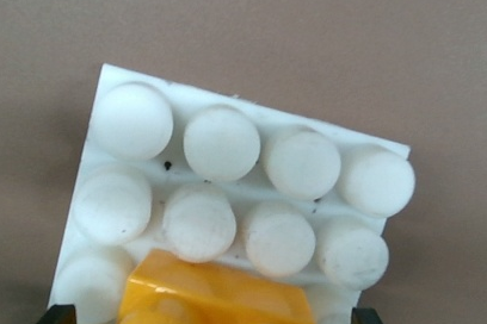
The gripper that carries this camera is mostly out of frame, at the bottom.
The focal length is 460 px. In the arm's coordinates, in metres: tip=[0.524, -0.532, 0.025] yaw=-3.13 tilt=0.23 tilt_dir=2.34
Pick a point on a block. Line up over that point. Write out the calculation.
Block: at (195, 173)
Where the gripper would land: (215, 316)
Offset right in the picture ≈ -0.003 m
Offset up in the picture ≈ 0.046 m
Picture right, in the arm's axes = (cos(yaw), sin(yaw)) = (cos(-3.13), sin(-3.13)) = (-1.000, -0.012)
Picture up, in the arm's axes = (-sin(yaw), cos(yaw)) = (0.012, -1.000)
Move = offset right * picture right + offset up * picture up = -0.003 * (-1.000, -0.012) + 0.046 * (0.012, -1.000) = (0.004, -0.046) m
New position = tip + move = (0.524, -0.532) + (0.004, -0.046) = (0.528, -0.578) m
Distance to move = sqrt(0.004^2 + (-0.046)^2) = 0.046 m
Lined up already (within 0.02 m)? 0.046 >= 0.02, so no
